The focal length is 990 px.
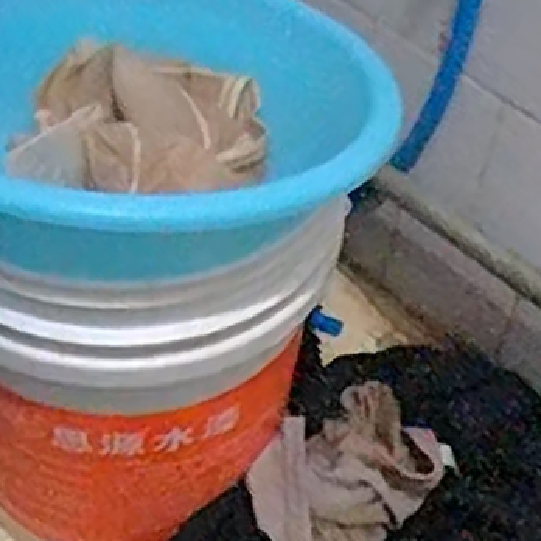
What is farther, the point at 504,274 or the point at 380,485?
the point at 504,274

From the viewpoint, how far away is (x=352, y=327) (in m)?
1.05

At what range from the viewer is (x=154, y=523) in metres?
0.76

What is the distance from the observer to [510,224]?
0.86 m

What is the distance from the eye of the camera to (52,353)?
59.5 centimetres

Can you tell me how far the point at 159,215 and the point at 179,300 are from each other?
0.286 feet

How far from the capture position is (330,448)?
31.03 inches

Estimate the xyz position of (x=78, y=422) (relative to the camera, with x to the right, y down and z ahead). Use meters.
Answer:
(-0.127, 0.100, 0.651)

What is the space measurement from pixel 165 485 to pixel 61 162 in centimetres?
26.5

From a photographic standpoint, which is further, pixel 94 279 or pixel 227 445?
pixel 227 445

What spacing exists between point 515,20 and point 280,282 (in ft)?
1.06

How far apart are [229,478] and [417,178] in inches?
12.98

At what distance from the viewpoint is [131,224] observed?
0.49 metres

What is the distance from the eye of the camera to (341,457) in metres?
0.78

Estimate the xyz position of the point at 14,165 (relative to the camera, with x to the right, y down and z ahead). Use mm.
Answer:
(-149, -61, 566)

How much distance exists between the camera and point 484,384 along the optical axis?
3.036 feet

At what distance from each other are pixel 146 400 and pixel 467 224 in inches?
15.06

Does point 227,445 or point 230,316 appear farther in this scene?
point 227,445

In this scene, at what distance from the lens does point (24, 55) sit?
70.0 cm

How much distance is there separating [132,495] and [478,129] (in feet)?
1.35

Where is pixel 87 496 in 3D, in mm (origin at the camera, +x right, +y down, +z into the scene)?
(-133, 164, 718)

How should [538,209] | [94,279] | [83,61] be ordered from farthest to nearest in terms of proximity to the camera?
[538,209] > [83,61] > [94,279]

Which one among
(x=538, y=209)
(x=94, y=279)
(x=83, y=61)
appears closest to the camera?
(x=94, y=279)
